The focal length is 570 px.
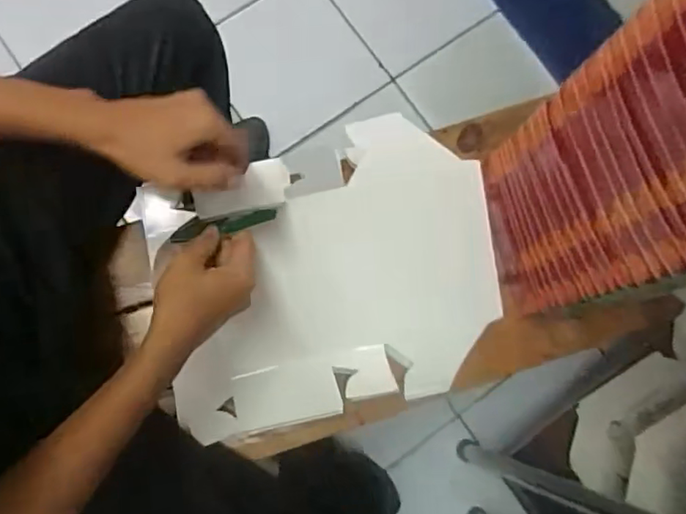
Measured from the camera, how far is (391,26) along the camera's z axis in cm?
130.0

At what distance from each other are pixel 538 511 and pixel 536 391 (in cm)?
21.0

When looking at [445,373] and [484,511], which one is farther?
[484,511]

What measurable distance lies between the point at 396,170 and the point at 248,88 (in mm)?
733

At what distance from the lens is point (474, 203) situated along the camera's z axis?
56.5 cm

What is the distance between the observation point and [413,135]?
53.2 cm

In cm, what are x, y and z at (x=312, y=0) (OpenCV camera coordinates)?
(-6.2, -50.3, 113.0)

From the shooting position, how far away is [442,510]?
1.096m

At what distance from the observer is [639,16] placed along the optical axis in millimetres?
401

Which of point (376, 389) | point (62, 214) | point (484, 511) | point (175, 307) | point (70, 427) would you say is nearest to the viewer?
point (70, 427)

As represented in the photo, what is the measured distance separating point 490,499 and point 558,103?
842mm

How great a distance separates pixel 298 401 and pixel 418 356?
0.451 ft

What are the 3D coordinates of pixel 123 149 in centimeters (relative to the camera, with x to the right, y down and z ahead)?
(-17.4, -8.5, 43.6)

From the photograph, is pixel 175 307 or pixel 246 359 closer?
pixel 175 307

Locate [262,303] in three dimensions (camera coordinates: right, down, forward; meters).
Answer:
(-0.087, 0.050, 0.600)

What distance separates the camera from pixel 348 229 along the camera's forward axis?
0.585m

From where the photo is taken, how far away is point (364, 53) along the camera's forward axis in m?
1.137

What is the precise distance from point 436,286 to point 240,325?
21.0 cm

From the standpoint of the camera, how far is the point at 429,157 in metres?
0.542

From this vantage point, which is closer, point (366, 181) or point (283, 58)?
point (366, 181)

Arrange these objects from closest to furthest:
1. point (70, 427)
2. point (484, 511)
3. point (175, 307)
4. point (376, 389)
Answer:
point (70, 427) < point (175, 307) < point (376, 389) < point (484, 511)

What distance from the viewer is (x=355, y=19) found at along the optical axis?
129.3 cm

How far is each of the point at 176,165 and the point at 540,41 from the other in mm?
1378
